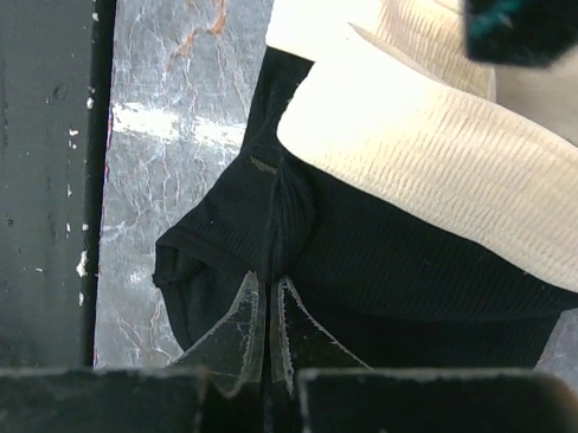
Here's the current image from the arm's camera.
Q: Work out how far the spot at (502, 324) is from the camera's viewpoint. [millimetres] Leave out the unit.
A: 166
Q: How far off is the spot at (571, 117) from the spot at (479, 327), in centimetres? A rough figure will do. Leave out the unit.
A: 8
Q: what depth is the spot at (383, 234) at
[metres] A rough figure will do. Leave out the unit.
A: 0.14
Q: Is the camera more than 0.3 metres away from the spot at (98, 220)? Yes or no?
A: No
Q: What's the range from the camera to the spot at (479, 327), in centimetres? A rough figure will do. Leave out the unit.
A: 17
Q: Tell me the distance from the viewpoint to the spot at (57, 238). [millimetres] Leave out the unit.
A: 202
